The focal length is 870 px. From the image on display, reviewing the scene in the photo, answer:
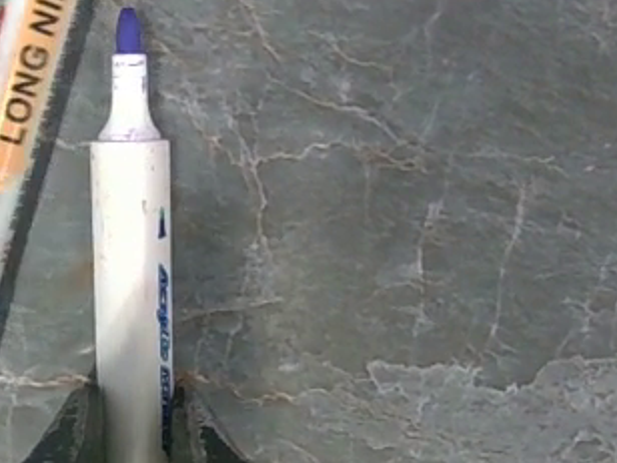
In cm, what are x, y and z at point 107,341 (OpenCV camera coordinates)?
(-3.3, 1.8, 13.7)

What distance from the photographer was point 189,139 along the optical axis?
145 mm

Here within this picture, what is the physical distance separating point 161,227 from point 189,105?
2.1 cm

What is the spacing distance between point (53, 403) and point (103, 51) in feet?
0.200

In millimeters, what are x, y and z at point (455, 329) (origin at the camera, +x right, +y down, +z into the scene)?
(25, 18, 159)

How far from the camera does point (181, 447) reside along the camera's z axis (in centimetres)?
11.7

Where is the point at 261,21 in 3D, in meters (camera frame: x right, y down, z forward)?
(-0.008, -0.034, 0.145)

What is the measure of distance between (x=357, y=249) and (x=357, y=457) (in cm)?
3.8

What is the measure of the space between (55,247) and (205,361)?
0.033 metres

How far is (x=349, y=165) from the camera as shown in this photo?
0.151m

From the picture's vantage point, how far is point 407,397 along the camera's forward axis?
0.522 feet

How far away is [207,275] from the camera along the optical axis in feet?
0.488

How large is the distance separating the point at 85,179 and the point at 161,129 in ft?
0.050

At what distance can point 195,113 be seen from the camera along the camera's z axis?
0.475ft

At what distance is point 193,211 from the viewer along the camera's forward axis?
0.147 m

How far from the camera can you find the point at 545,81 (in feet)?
0.513

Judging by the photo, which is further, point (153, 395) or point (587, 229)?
point (587, 229)

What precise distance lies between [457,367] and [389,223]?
0.029 metres

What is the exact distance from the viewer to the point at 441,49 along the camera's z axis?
0.152m

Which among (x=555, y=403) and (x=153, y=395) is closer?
(x=153, y=395)
